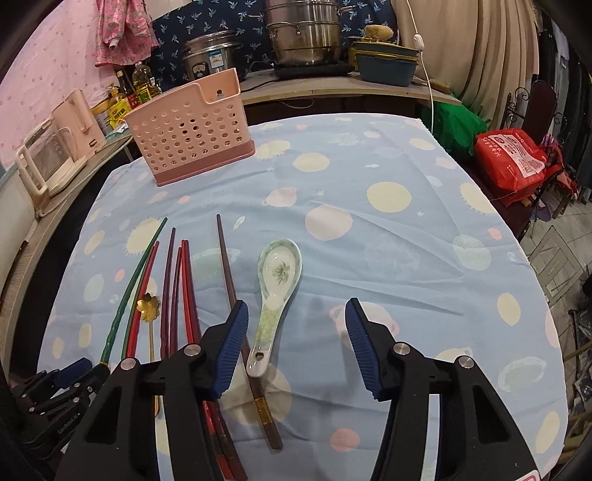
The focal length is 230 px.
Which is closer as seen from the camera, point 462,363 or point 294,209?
point 462,363

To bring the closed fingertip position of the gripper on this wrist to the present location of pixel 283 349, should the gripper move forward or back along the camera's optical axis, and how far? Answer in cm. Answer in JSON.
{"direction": "forward", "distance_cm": 2.7}

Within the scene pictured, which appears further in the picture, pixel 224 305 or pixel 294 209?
pixel 294 209

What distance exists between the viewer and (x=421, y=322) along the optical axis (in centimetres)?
15.4

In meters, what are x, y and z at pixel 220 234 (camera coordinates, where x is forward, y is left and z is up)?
(0.238, 0.084, 0.016)

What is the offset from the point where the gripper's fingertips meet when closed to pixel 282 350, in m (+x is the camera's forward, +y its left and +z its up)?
(0.028, 0.012, -0.038)

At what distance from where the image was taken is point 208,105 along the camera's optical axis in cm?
26.2

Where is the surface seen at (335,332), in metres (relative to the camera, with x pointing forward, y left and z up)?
(0.160, -0.028, -0.062)

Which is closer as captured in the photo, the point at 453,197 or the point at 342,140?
the point at 453,197

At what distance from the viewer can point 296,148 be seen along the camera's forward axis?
13.30 inches

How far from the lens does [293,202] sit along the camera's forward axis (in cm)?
25.4

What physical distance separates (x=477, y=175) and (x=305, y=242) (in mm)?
893

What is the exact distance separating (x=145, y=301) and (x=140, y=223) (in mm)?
155

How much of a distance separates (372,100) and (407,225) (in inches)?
24.78

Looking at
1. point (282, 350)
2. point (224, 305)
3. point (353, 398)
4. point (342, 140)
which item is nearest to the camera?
point (353, 398)

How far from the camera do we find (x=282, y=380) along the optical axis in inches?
5.61

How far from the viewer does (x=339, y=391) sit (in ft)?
0.435

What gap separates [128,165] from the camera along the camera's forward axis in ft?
1.443

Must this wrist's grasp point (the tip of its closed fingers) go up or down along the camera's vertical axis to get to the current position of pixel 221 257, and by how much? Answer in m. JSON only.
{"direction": "up", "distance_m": 0.028}

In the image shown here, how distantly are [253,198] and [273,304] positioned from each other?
0.475 feet

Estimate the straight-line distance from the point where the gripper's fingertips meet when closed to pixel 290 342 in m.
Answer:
0.046

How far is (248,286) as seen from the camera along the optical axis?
0.194 metres

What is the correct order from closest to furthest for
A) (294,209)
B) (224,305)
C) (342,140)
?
(224,305)
(294,209)
(342,140)

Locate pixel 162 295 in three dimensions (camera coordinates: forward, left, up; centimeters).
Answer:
(20.0, 13.7, -4.7)

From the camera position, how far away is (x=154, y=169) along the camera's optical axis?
0.318 metres

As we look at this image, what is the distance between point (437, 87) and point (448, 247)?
2.468 ft

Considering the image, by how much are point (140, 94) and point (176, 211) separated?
0.917 meters
